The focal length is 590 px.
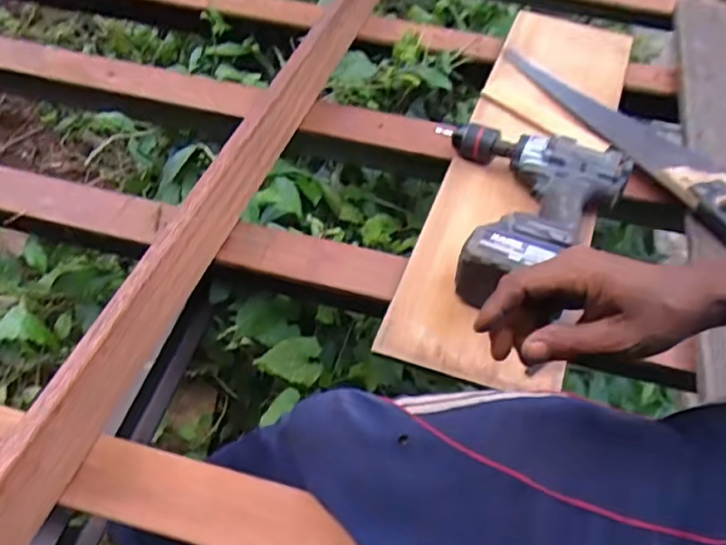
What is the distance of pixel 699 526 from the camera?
38.7 cm

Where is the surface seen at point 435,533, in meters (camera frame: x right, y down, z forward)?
(0.055, 0.196, 0.446)

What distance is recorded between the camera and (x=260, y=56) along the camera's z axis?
1039mm

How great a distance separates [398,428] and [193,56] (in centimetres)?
79.9

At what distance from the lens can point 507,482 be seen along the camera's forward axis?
0.437m

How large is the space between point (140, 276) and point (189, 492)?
0.198 m

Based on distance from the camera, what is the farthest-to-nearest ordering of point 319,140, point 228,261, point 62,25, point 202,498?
1. point 62,25
2. point 319,140
3. point 228,261
4. point 202,498

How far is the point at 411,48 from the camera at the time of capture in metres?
0.910

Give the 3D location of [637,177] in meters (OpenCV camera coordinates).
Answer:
(0.342, -0.119, 0.741)

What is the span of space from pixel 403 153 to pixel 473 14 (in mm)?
501

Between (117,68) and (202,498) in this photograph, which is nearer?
(202,498)

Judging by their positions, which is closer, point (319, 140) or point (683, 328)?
point (683, 328)

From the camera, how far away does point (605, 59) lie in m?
0.987

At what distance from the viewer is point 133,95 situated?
0.853m

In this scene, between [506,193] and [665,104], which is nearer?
[506,193]

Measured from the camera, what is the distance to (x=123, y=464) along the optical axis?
0.528 m

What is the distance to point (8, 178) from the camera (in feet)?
2.348

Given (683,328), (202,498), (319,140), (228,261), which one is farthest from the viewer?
(319,140)

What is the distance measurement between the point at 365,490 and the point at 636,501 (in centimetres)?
19.9

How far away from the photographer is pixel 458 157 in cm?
76.4

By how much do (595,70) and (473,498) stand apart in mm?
839

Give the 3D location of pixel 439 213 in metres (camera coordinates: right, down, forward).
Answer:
(0.086, -0.065, 0.665)

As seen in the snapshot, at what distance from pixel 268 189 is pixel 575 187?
16.33 inches
